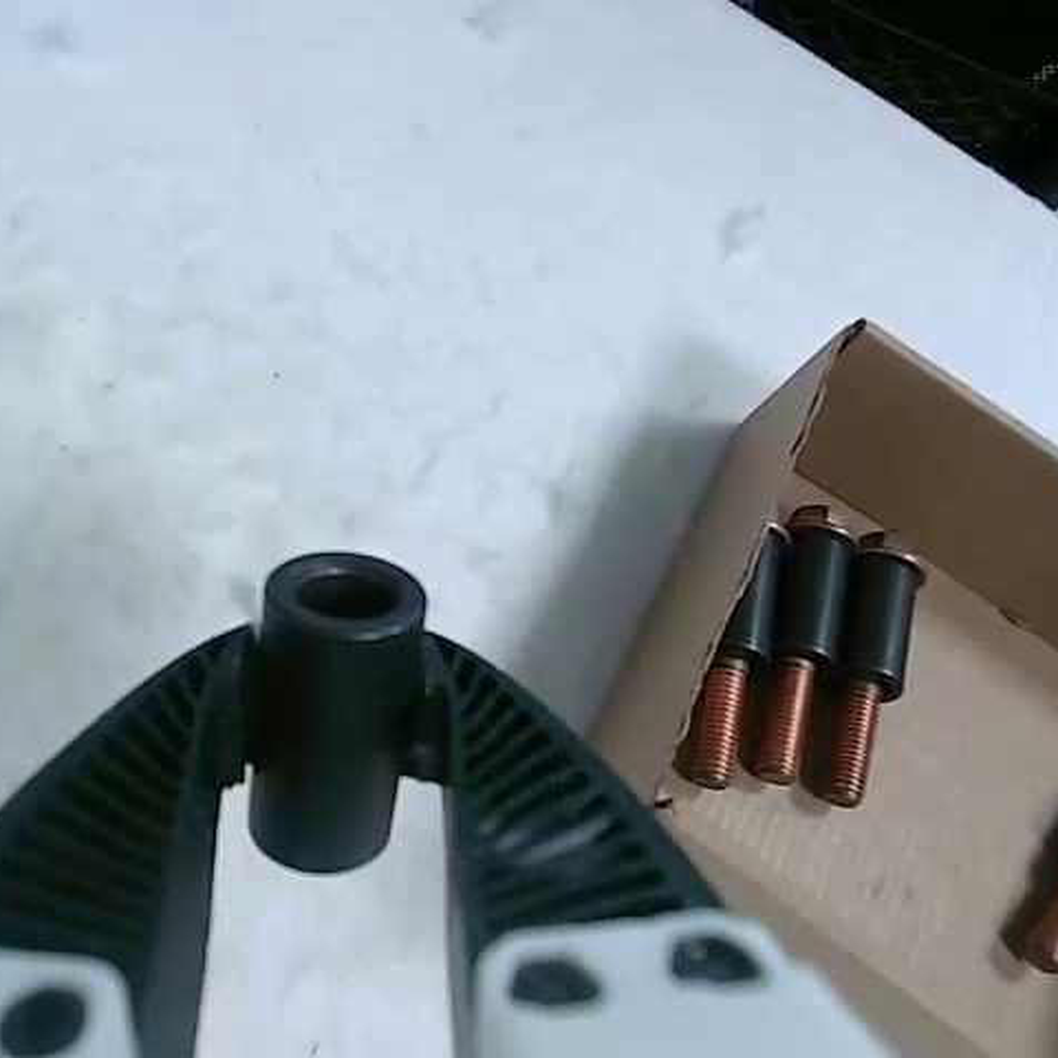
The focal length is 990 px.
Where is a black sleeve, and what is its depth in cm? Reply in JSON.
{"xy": [336, 728], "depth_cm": 12.3}
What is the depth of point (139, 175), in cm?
26.8
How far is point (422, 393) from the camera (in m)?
0.259
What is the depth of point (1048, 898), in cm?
23.8
